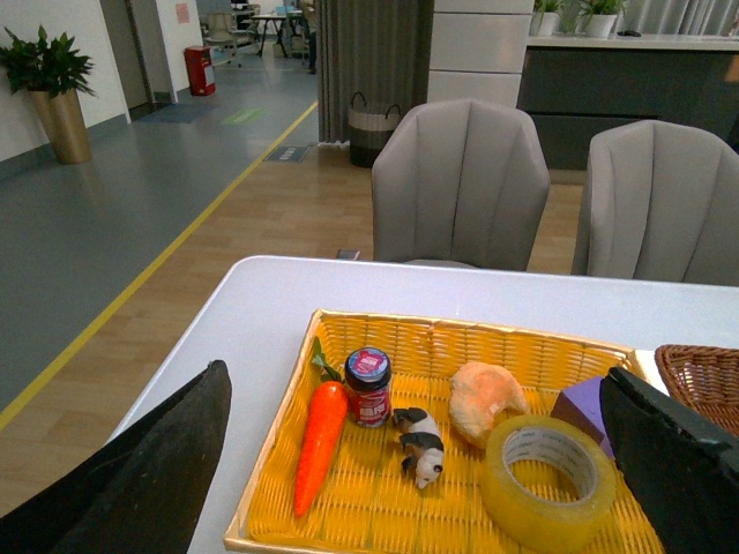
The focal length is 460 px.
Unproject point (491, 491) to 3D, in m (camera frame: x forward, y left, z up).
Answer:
(0.401, -0.107, -0.182)

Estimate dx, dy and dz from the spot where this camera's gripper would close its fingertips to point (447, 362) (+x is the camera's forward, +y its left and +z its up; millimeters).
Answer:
(454, -86, -74)

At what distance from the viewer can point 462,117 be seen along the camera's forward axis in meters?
1.063

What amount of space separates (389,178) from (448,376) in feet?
2.157

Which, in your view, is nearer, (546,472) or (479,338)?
(546,472)

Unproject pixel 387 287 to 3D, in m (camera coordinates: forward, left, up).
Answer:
(0.760, -0.031, -0.007)

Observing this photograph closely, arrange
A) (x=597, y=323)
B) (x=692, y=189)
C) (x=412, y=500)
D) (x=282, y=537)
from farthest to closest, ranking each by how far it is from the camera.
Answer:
(x=692, y=189)
(x=597, y=323)
(x=412, y=500)
(x=282, y=537)

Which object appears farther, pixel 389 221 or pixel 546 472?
pixel 389 221

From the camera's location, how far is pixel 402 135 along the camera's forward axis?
3.533ft

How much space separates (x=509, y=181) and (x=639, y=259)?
1.182 ft

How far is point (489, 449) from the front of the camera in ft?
1.364

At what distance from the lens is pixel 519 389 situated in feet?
1.647

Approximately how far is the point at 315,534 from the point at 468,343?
0.269m

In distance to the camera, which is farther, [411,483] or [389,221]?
[389,221]

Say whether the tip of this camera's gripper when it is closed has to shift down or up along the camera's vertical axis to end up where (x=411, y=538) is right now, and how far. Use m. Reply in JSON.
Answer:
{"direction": "down", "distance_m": 0.199}

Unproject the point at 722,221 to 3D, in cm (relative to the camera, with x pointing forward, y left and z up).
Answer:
(100.0, -77.5, 13.7)

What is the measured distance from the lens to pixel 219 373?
95 millimetres

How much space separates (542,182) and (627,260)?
277 millimetres

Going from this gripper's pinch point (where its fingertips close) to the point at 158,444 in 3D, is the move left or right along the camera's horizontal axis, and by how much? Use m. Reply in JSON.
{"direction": "left", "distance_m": 0.042}

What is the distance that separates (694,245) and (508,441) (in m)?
0.893

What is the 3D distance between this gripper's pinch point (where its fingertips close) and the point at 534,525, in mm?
346

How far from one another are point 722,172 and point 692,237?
0.146 meters

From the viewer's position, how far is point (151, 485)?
70 millimetres

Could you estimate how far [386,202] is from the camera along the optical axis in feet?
3.728

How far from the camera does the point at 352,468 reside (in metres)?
0.454

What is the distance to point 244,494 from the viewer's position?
35.1 cm

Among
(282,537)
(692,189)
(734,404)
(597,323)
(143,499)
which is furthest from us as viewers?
(692,189)
